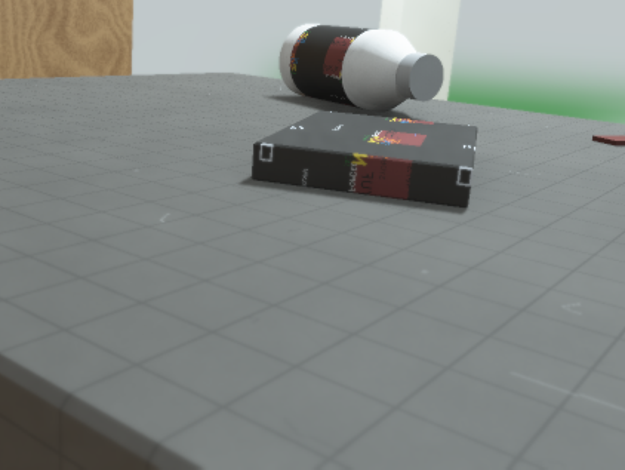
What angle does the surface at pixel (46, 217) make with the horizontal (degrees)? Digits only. 0
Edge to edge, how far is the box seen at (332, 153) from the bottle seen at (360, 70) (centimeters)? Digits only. 10.7
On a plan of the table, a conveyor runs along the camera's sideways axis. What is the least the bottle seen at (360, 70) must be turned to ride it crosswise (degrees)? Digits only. 37
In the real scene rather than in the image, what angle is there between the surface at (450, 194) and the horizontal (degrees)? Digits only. 90
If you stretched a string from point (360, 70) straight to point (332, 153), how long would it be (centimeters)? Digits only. 24.0
